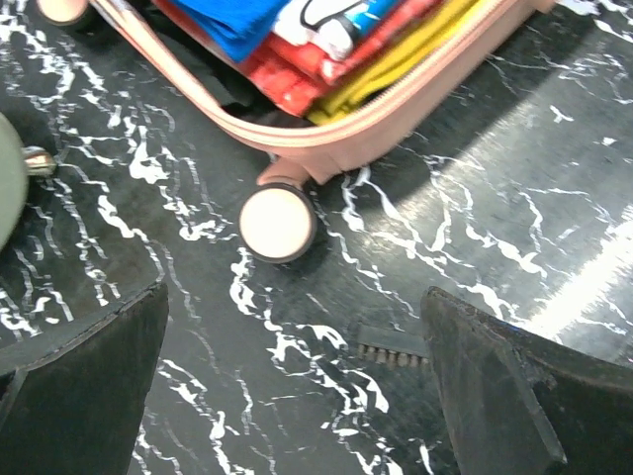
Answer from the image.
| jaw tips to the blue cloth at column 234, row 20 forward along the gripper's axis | 17.0 cm. |
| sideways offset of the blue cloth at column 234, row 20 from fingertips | 3.4 cm to the left. |
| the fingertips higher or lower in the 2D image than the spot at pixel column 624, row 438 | Higher. |
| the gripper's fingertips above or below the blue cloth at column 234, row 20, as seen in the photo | Below. |
